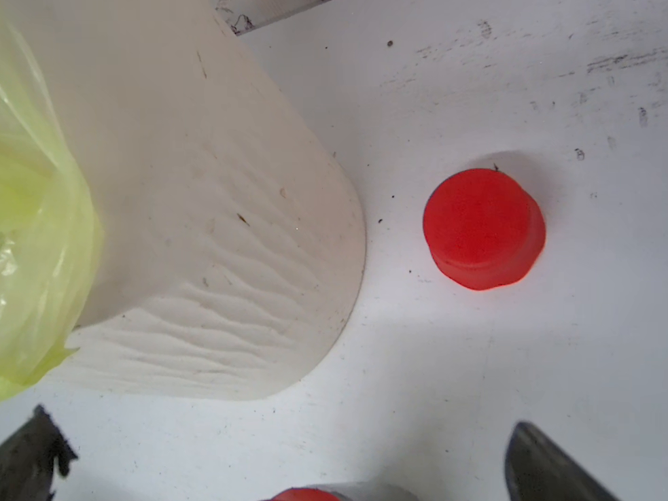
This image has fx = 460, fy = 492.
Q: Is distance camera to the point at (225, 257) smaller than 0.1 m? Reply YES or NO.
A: NO
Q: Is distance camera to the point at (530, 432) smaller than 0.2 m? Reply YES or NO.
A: YES
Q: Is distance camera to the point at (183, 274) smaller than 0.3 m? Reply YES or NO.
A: YES
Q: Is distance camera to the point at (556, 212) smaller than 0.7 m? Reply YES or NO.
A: YES
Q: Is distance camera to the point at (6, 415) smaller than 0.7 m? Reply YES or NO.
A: YES
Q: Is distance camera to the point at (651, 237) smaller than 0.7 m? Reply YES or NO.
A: YES
